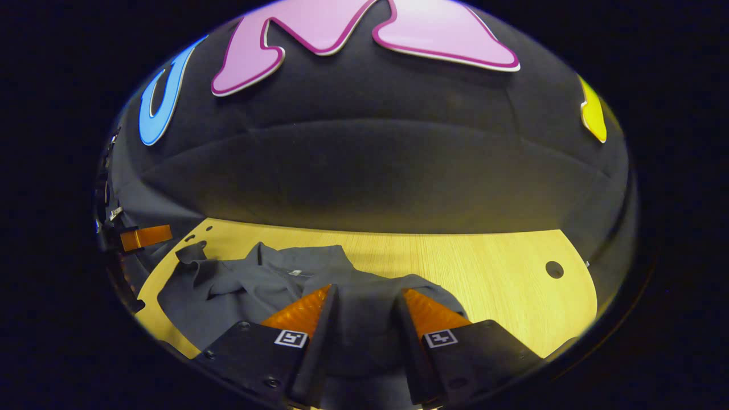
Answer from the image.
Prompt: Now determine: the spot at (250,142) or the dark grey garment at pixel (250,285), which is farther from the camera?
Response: The farther one is the dark grey garment at pixel (250,285).

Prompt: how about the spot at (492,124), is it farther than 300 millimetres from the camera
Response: Nope.

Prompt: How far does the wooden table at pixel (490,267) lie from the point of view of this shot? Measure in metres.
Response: Approximately 0.247 metres.

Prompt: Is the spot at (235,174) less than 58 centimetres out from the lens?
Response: Yep.

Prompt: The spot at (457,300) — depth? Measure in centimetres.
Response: It's roughly 19.9 centimetres from the lens.

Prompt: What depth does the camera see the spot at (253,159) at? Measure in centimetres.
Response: Around 23.2 centimetres.

